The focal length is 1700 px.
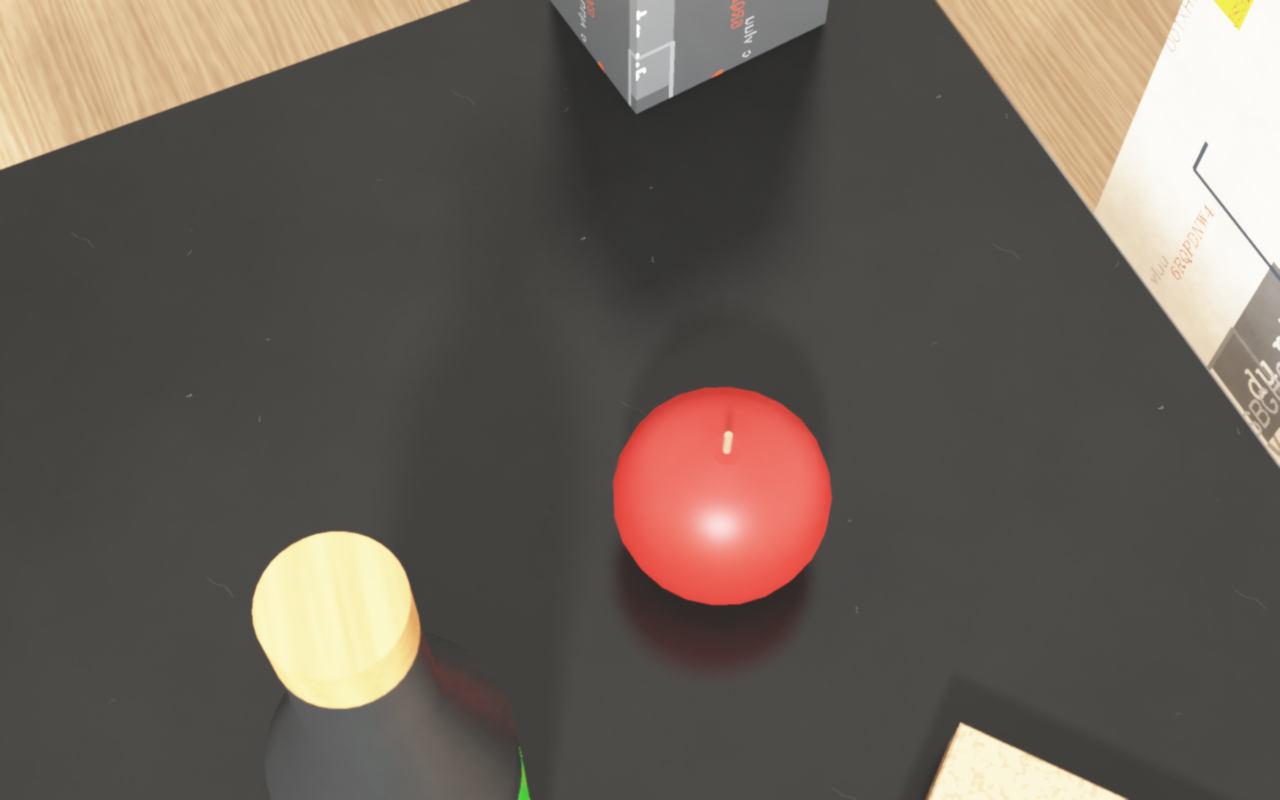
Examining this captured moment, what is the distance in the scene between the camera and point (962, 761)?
523 mm

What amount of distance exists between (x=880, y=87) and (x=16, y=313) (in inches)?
13.44

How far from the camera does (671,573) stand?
0.535 meters

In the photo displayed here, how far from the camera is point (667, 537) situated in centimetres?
52.7

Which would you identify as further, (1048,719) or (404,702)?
(1048,719)

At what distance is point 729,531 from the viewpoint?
1.710ft

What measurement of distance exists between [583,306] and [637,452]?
104 millimetres

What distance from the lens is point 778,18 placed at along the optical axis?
670 mm

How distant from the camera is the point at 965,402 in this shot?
0.609m

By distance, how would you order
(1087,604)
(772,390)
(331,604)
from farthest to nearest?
(772,390) > (1087,604) > (331,604)

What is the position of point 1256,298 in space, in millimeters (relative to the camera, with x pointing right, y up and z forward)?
(378, 62, 1043)

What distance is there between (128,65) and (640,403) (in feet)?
4.305

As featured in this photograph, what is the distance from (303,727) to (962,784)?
0.238 m

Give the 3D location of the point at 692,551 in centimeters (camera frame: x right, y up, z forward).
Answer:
(1.6, -4.7, 52.5)

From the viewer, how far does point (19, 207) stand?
64.6 cm

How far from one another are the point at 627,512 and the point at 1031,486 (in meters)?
0.151

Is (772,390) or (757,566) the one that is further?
(772,390)

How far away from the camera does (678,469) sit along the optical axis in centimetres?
52.6

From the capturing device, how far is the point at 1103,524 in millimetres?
586

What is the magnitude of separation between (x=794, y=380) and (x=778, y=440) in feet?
0.277

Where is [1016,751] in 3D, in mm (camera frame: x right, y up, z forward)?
(116, -108, 524)

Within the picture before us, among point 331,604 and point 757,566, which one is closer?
point 331,604

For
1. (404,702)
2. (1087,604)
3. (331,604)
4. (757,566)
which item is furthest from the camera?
(1087,604)
